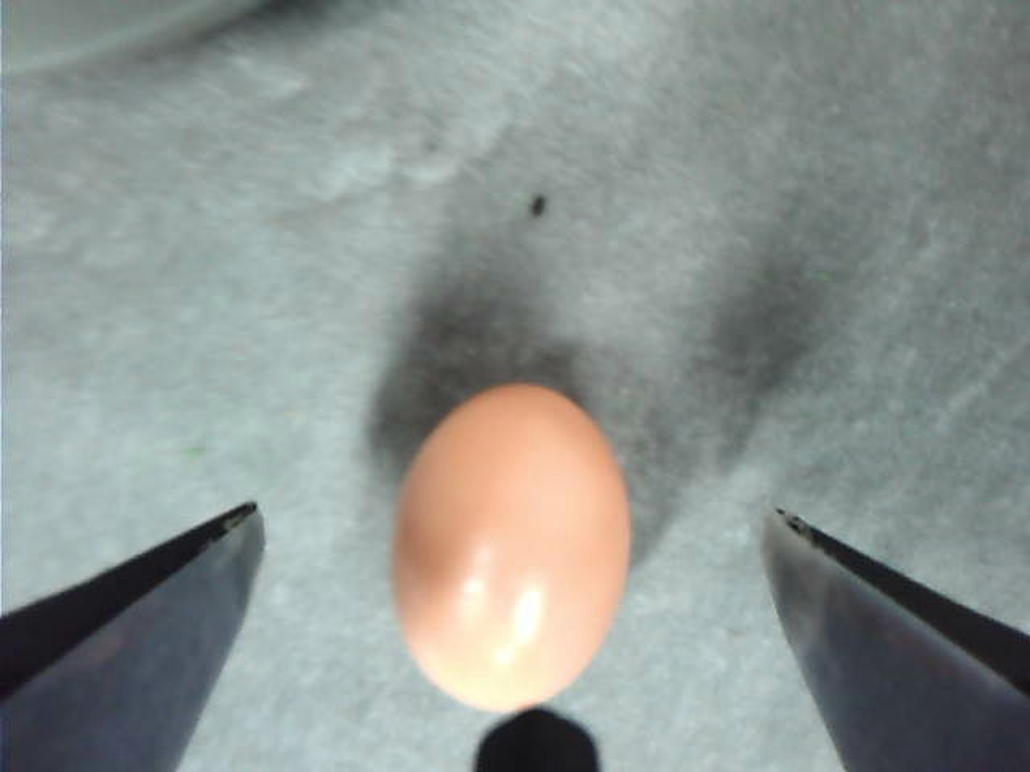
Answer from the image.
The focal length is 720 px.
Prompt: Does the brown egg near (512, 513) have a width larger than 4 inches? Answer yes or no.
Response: no

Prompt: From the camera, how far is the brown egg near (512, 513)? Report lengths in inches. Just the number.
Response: 4.6

